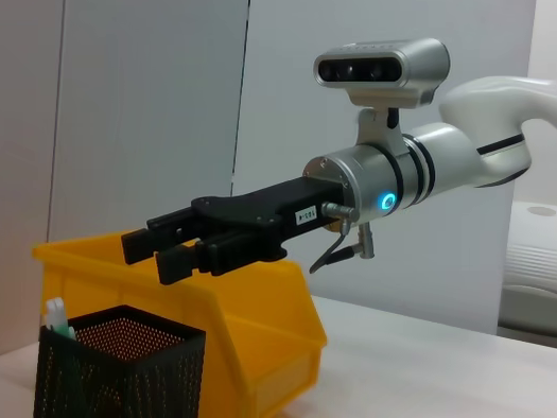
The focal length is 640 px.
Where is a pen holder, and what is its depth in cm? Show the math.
Pixel: (132, 364)
Opposite edges: (38, 361), (203, 361)
Span in pixels = 203 − 38 = 165 px
Physical span ≈ 9.6 cm
Depth = focal length × physical span / span in pixels = 640 × 9.6 / 165 = 37.2 cm
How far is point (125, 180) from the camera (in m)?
0.758
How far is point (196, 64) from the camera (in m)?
0.872
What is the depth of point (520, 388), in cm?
65.3
